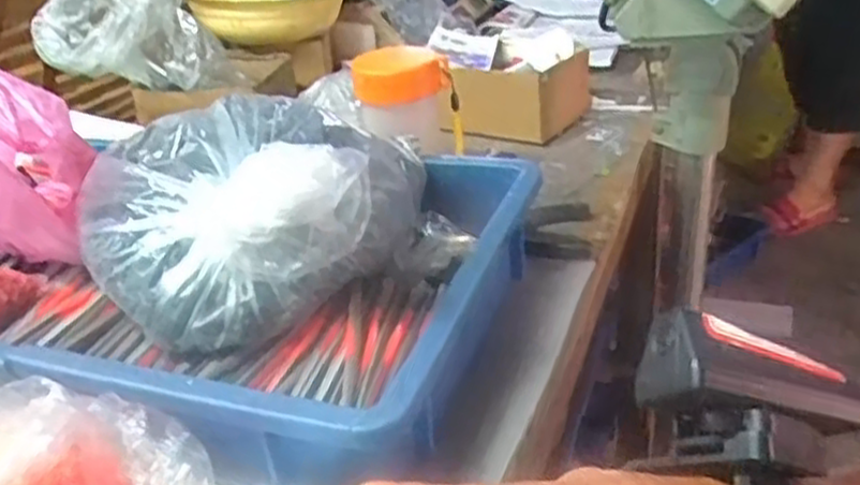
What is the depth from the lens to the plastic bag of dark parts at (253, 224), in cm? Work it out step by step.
Edge pixels: (78, 219), (420, 219)
Actual size parallel to the image plane ≈ 20.6 cm
Size in the image = 420 - 78 = 342 px
Focal length ≈ 830 px
Depth = focal length × actual size / size in the image = 830 × 20.6 / 342 = 50.0 cm
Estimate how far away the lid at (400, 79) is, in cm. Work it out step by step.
Edge pixels: (352, 82), (448, 67)
Actual size parallel to the image plane ≈ 7.9 cm
Size in the image = √((448 - 352)² + (82 - 67)²) = 97 px
Depth = focal length × actual size / size in the image = 830 × 7.9 / 97 = 67.6 cm
